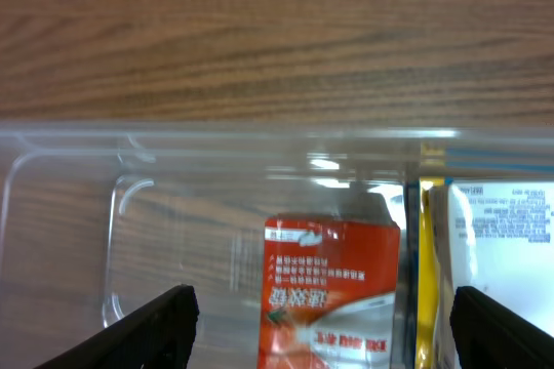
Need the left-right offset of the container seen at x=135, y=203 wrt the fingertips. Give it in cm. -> Best guess: 12.7cm left.
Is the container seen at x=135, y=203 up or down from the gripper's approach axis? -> Shift down.
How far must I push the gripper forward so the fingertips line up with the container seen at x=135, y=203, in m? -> Roughly 0.128m.
